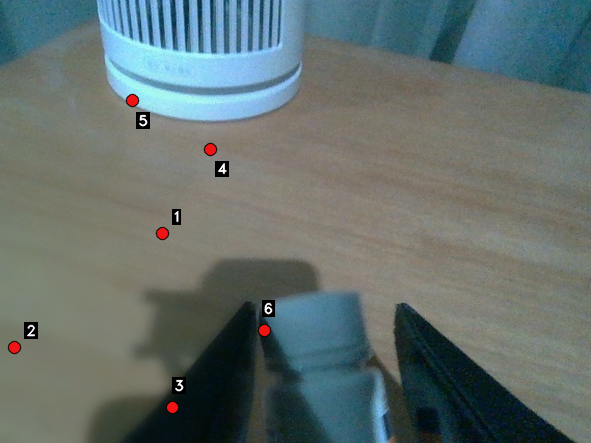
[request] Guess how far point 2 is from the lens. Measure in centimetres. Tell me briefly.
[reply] That's 14.4 cm.
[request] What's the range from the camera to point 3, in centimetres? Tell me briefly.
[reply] It's about 6.8 cm away.
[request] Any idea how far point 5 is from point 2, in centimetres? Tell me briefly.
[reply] They're about 17.6 cm apart.
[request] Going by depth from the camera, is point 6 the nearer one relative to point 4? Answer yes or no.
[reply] Yes
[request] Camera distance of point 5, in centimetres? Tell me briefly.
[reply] Roughly 26.8 cm from the viewpoint.
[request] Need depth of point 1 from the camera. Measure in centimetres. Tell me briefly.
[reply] 19.1 cm or so.
